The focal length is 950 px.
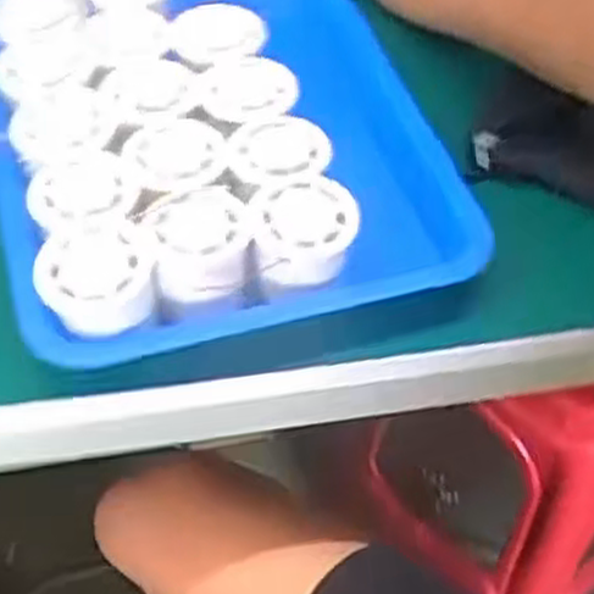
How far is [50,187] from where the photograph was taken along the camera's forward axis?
51.1 cm

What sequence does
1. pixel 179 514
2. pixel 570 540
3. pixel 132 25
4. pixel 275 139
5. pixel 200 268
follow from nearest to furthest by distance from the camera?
pixel 200 268
pixel 275 139
pixel 132 25
pixel 179 514
pixel 570 540

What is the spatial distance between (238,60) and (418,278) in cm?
18.3

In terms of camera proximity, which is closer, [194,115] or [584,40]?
[194,115]

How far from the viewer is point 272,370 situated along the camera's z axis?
51.7 centimetres

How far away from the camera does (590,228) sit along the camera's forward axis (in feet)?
1.92

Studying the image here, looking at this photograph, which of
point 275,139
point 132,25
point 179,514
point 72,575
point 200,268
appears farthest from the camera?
point 72,575

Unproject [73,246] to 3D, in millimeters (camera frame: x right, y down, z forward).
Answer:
(-115, -26, 491)

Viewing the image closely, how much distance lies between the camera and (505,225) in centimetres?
59.0

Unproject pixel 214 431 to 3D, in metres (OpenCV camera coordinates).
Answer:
(-0.048, 0.078, 0.549)

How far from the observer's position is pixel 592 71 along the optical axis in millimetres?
646

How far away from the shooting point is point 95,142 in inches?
21.35

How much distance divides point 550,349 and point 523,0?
0.28m

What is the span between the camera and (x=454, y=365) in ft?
1.78

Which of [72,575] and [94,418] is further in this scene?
[72,575]

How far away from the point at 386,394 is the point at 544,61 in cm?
26.3

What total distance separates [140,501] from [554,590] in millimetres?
537

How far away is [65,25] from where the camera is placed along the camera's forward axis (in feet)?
1.99

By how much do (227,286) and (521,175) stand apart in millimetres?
222

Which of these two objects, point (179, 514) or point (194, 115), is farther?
point (179, 514)

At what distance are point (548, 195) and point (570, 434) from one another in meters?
0.32

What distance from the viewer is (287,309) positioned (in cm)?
50.1

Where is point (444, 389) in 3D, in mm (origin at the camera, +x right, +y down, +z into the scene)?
(87, 55, 561)
